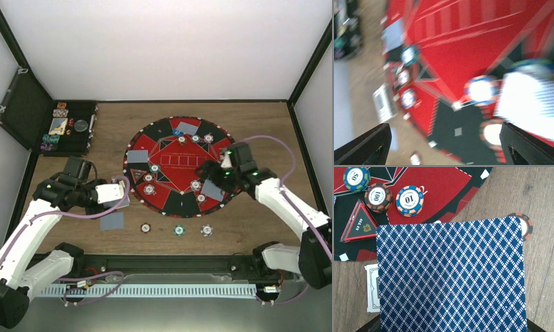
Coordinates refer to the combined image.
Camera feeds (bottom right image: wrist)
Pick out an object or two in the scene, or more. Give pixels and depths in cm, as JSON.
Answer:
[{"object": "orange-rimmed chip", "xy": [525, 225], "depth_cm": 22.5}]

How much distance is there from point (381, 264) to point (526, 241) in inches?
7.90

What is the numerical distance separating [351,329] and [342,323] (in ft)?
0.059

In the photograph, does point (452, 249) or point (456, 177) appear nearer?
point (452, 249)

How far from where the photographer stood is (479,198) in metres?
0.243

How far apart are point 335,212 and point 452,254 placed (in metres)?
0.282

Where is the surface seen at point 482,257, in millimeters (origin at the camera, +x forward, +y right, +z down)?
(70, 15, 3)

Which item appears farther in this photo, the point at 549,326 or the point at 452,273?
the point at 549,326

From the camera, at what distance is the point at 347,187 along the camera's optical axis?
0.269 meters

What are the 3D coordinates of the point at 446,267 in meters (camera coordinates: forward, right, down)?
(0.071, 0.001, 0.007)

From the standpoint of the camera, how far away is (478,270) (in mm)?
69

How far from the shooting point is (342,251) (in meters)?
0.274

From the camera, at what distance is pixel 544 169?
230 mm

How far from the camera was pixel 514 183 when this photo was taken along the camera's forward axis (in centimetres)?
23.6

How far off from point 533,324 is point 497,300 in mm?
20

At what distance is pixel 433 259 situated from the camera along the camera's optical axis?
72 millimetres

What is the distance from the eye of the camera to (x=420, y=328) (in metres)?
0.070

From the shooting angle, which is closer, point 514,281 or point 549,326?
point 514,281
